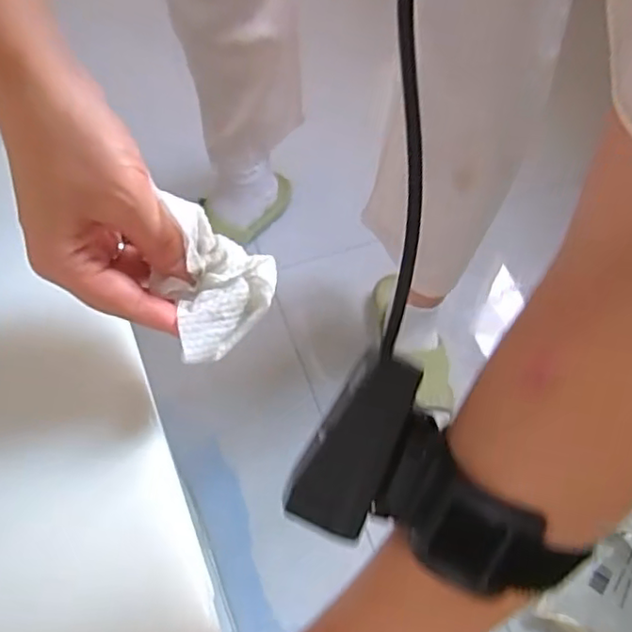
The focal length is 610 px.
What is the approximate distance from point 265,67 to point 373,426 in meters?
0.63

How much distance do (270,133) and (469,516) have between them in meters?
0.72

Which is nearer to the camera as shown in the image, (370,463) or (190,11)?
(370,463)

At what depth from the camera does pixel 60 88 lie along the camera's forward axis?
0.26 meters

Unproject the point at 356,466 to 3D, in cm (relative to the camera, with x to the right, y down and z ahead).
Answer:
(1.5, 5.6, 21.4)

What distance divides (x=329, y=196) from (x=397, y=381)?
860 mm

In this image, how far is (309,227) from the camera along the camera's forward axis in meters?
1.03

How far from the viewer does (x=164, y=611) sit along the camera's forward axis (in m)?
0.28

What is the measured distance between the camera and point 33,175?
10.45 inches

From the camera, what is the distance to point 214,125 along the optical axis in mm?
782

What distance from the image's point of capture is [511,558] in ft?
0.61

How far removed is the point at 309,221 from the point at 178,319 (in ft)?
2.47

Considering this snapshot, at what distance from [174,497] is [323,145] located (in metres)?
0.83

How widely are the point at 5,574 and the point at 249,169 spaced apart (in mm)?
644

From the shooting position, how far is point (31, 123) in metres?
0.26

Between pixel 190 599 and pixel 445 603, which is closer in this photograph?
pixel 445 603

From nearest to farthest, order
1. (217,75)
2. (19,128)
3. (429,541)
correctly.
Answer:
(429,541)
(19,128)
(217,75)

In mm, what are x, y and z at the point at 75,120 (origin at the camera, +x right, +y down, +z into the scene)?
(-96, -75, 259)

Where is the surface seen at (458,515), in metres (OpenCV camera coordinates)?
(0.047, 0.066, 0.191)

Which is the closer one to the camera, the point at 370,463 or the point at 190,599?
the point at 370,463

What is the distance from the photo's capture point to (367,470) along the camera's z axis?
0.697 ft

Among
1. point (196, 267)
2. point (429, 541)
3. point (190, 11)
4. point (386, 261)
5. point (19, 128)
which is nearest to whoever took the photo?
point (429, 541)

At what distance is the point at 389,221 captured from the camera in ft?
2.32
